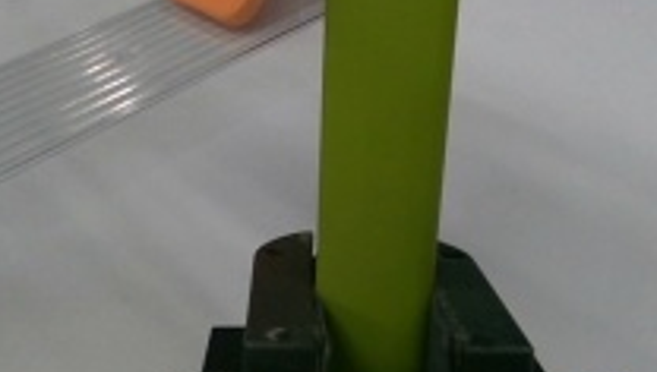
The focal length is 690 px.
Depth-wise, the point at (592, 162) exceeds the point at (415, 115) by 18 cm.
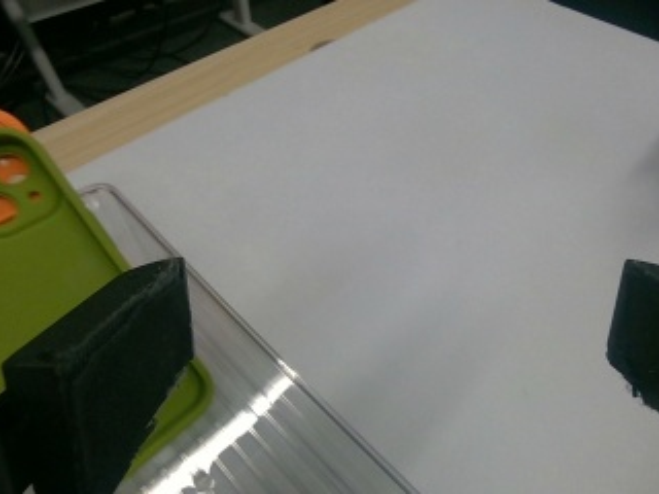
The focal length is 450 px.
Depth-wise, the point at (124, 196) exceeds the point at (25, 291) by 13 cm.
